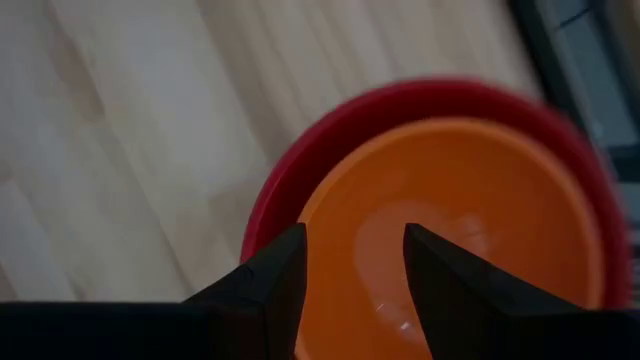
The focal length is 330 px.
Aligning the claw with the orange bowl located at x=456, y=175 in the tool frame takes 8.6 cm to the right and 2.2 cm down.
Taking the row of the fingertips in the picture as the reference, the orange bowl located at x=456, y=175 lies above it.
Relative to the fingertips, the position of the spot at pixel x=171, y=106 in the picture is higher.
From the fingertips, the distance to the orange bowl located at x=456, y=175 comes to 15.2 cm.
